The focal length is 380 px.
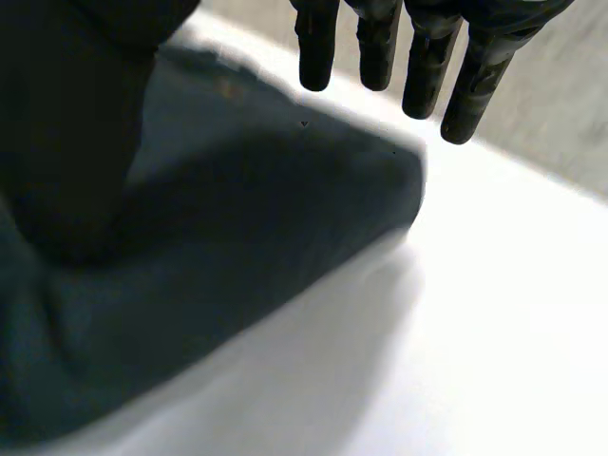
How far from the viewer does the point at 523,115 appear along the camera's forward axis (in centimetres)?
51.5

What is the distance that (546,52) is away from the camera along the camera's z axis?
0.48m

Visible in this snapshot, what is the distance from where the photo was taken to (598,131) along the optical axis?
47.3 centimetres

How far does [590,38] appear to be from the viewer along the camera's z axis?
44.8 centimetres

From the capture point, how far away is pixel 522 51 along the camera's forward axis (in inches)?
19.32

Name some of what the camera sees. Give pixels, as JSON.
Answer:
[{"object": "cloth", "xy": [238, 247]}]

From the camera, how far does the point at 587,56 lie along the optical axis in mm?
454

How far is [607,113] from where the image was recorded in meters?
0.46

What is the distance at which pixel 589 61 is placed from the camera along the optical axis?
455mm
